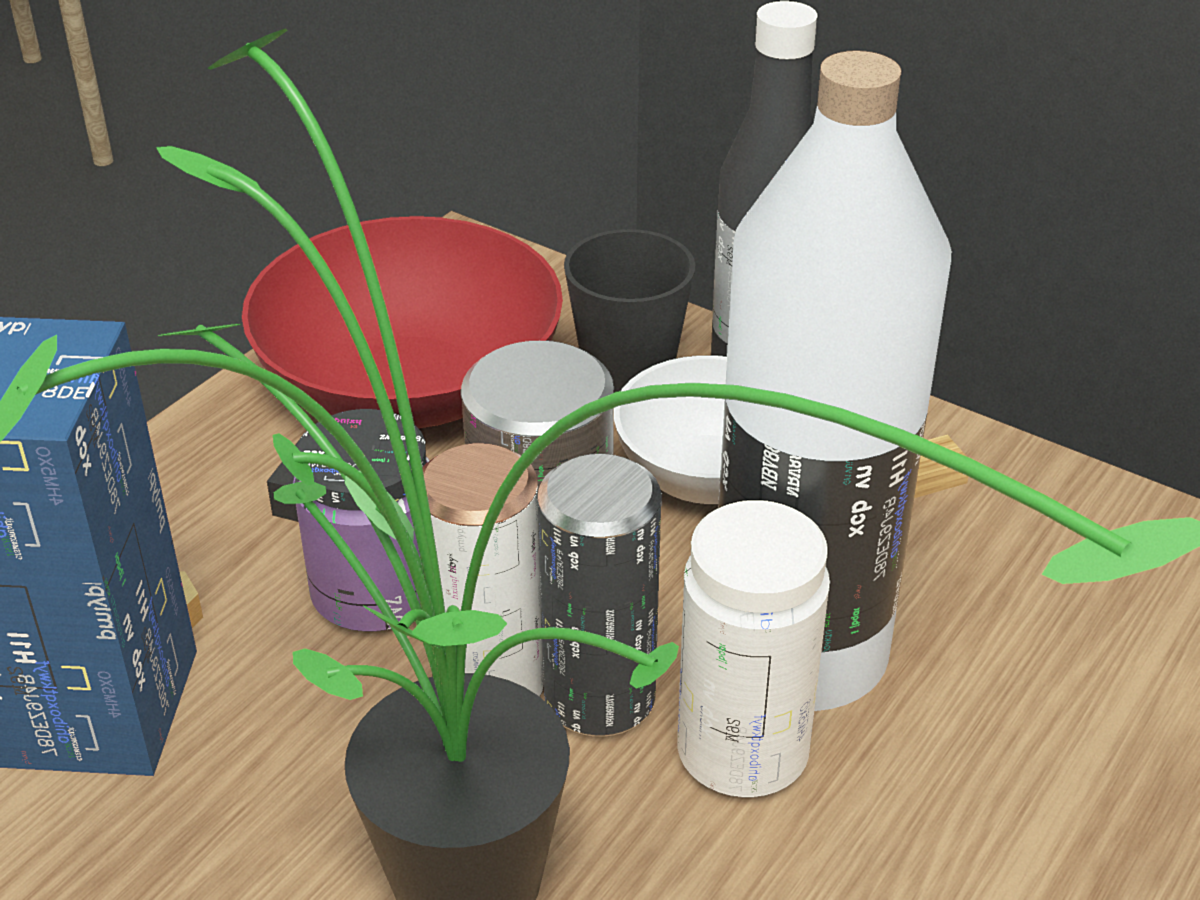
The camera is separated from the can near (599,588) by seventy-three centimetres.
The scene depth at the jar near (751,647) is seventy centimetres.
Of the pair the bottle near (842,342) and pixel (673,676), the one farther out is pixel (673,676).
The range from the camera to pixel (23,594) is seventy centimetres.
Of pixel (270,60) and pixel (63,804), the lower depth value goes to pixel (270,60).
The bowl near (429,303) lies at roughly one hundred four centimetres from the camera.
For pixel (649,424) versus pixel (671,764), the deeper object is pixel (649,424).
The distance between the lens and pixel (609,504) is seventy-two centimetres.
